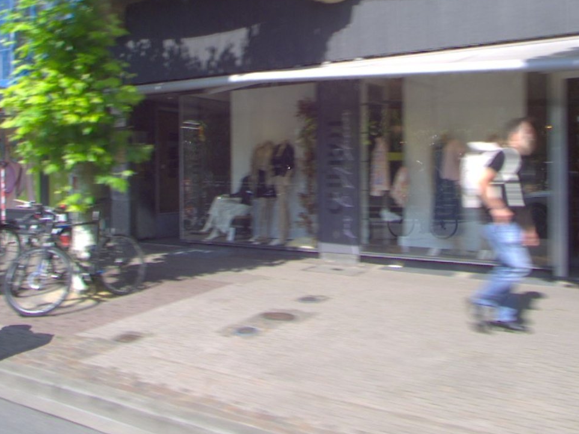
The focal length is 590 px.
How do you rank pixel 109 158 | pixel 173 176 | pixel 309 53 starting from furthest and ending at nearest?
pixel 173 176 > pixel 309 53 > pixel 109 158

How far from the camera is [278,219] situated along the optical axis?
368 inches

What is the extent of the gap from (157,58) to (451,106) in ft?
16.7

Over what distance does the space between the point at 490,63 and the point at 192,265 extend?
513 centimetres

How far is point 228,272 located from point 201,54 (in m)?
3.67

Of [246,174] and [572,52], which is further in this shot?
[246,174]

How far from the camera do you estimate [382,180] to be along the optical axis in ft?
27.2

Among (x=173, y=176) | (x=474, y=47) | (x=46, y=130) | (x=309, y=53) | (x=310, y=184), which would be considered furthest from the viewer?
(x=173, y=176)

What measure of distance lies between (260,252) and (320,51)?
3.13 meters

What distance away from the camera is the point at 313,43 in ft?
27.8

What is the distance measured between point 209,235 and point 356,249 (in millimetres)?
3225

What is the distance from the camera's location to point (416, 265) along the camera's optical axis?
7993 millimetres

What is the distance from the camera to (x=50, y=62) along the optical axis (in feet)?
20.6

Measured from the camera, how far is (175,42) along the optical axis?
32.5ft

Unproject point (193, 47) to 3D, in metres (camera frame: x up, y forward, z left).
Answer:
(2.72, 9.66, 1.59)

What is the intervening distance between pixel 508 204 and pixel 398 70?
1788mm

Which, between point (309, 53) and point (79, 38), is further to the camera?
point (309, 53)

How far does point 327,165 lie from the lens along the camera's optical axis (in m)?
8.50

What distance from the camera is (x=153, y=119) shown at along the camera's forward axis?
11.2 metres

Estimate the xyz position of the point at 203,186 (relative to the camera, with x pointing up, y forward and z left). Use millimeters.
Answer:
(647, 12883, 1881)

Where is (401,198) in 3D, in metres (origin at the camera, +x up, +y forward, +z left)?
(0.26, 8.28, -1.57)

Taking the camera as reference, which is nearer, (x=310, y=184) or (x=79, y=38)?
(x=79, y=38)

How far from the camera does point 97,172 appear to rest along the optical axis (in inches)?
271
